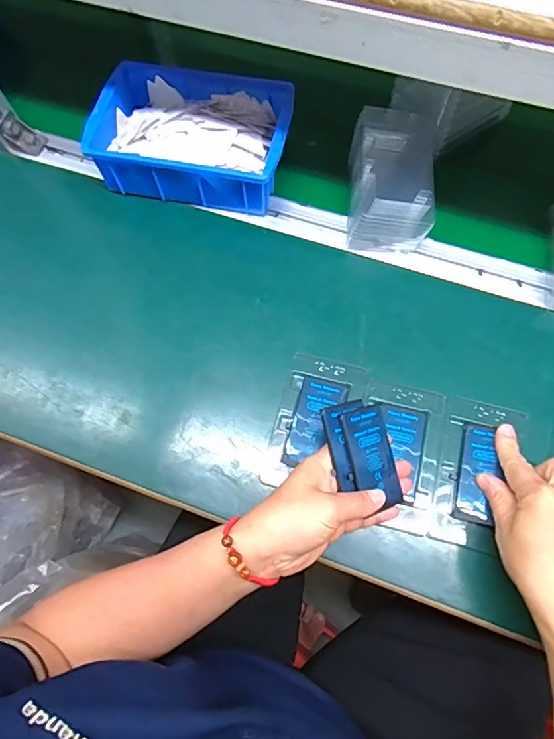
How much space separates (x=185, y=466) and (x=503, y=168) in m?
0.789

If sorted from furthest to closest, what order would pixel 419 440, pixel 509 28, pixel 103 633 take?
pixel 419 440 > pixel 103 633 > pixel 509 28

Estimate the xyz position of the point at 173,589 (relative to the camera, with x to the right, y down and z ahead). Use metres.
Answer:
(-0.077, 0.164, 0.352)

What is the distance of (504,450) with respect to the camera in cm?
40.1

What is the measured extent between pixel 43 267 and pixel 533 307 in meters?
0.517

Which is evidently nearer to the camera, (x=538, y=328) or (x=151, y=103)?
(x=538, y=328)

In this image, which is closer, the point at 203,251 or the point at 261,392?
the point at 261,392

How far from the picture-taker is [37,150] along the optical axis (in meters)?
0.569

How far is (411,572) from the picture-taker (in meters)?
0.400

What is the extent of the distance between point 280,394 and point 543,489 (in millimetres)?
228

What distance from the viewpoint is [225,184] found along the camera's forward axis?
0.484m

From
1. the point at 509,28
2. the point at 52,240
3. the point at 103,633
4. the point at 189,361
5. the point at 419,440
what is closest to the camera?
the point at 509,28

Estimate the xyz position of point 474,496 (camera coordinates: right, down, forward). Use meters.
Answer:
(0.172, 0.111, 0.412)

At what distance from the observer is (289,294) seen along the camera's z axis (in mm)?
488

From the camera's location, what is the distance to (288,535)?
334 mm

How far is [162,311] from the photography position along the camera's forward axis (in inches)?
19.39

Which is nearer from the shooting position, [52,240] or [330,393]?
[330,393]

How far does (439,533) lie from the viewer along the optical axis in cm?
40.3

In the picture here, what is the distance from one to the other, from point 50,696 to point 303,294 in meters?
0.376

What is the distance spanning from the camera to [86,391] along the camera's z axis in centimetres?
46.4

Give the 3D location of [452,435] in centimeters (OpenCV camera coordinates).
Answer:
(16.0, 6.0, 42.8)

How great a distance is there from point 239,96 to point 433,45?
26.1 centimetres

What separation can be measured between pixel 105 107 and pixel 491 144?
65.9 cm
